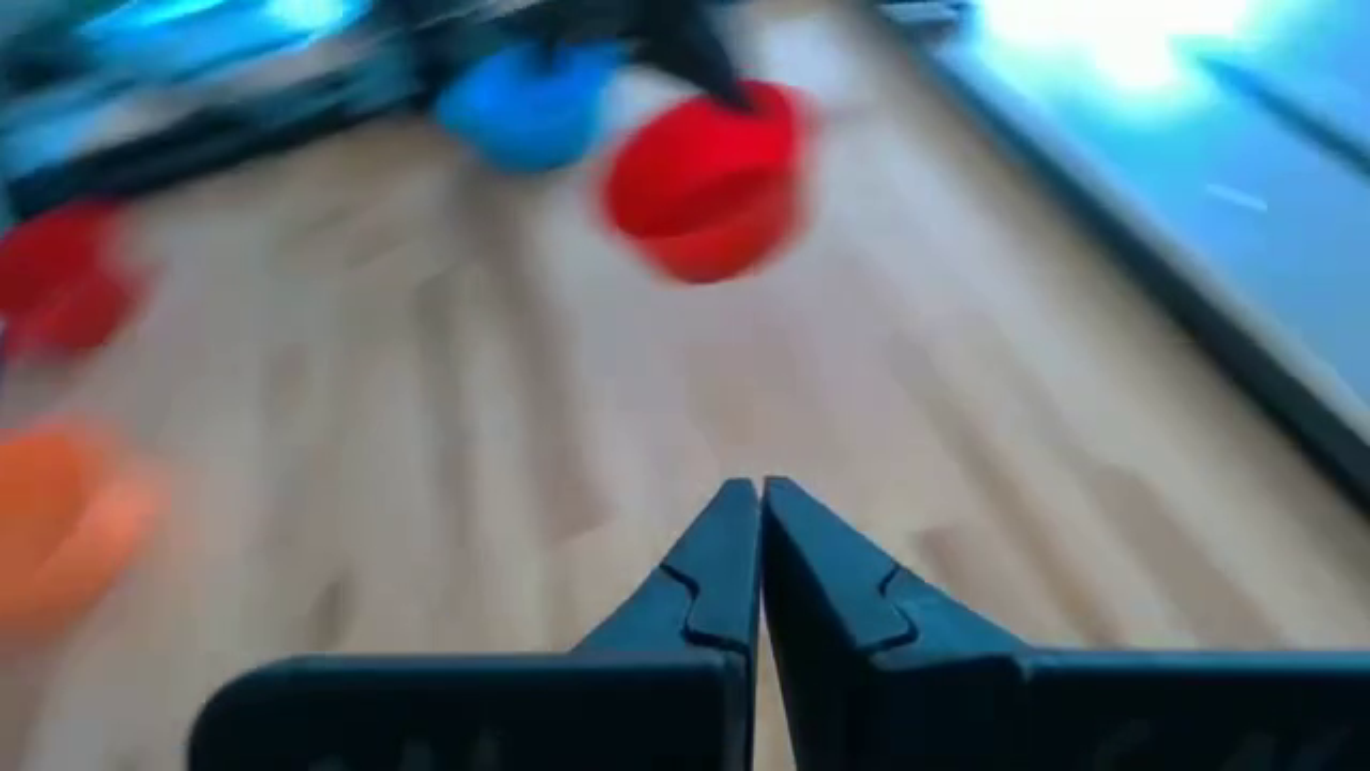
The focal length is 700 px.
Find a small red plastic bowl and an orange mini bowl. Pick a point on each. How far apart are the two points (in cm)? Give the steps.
Small red plastic bowl: pixel (707, 174), depth ≈ 38.6 cm
Orange mini bowl: pixel (112, 493), depth ≈ 37.7 cm
Offset across the image ≈ 37.0 cm
Depth offset = 38.6 − 37.7 = 0.9 cm
Distance = √(offset across the image² + depth offset²) = √(37.0² + 0.9²) = 37.0 cm
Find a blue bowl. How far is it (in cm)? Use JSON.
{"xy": [521, 106], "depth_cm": 56.5}
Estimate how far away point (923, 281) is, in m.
0.42
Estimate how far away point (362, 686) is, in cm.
3.5
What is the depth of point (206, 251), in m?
0.55
